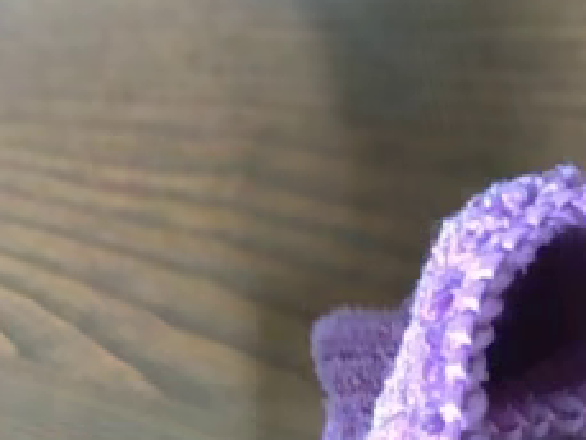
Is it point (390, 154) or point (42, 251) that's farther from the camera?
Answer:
point (42, 251)
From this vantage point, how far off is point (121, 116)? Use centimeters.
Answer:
29.6
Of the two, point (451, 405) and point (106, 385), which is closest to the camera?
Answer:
point (451, 405)
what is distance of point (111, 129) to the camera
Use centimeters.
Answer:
29.9
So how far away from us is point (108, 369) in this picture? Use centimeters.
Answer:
27.1
